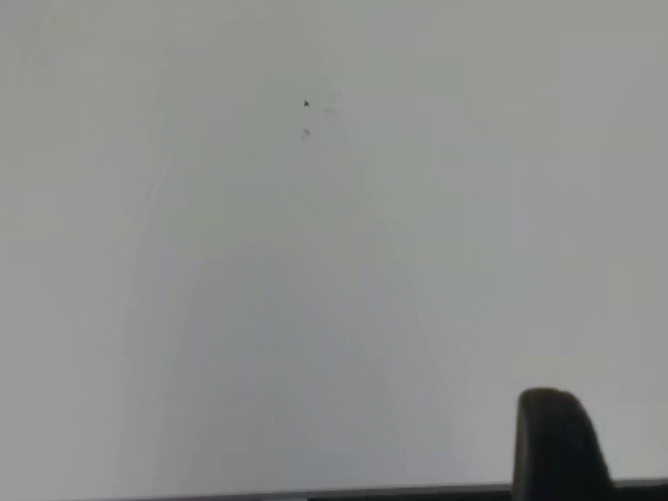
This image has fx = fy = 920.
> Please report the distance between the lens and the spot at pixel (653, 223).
517 millimeters
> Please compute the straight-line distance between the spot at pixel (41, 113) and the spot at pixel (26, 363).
161 millimeters
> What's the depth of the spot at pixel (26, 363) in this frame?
509 millimeters
